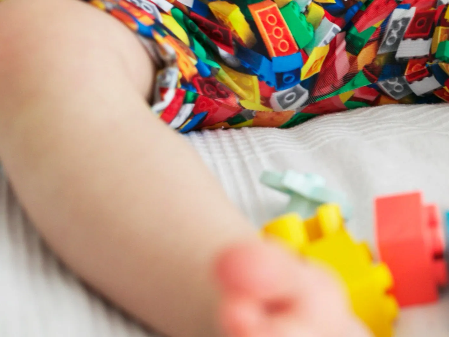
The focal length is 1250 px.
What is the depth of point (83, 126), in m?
0.489
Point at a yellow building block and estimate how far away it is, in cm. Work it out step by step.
Pixel: (343, 262)
Edges: (294, 214), (394, 319)
Span in pixels = sqrt((394 - 294)^2 + (319 - 214)^2) = 145 px
True span: about 5.5 cm
Depth = focal length * true span / span in pixels = 1250 * 5.5 / 145 = 47.4 cm
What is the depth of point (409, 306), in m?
0.498
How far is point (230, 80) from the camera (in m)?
0.676
